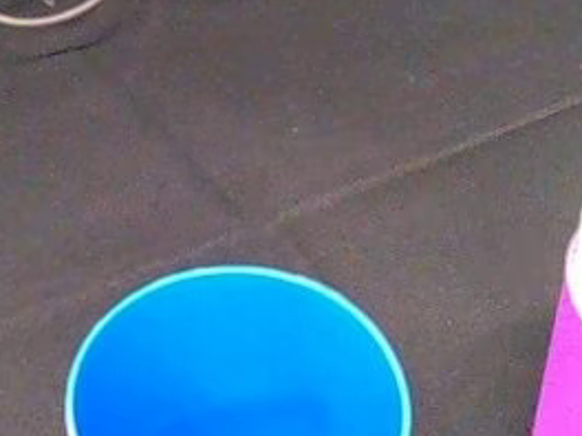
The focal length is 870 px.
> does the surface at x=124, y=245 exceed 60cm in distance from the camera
no
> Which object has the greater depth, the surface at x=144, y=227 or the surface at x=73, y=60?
The surface at x=73, y=60, by depth.
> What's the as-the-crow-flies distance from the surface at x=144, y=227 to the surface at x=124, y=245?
I get 1.1cm.
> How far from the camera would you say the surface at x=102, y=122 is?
34.9cm, roughly.
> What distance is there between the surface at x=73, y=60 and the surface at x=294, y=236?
They're about 14.3cm apart.
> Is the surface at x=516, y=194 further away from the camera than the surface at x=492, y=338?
yes
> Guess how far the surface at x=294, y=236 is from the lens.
Roughly 30.8cm from the viewpoint.
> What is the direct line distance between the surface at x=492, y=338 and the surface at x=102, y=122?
Around 17.2cm, point to point.
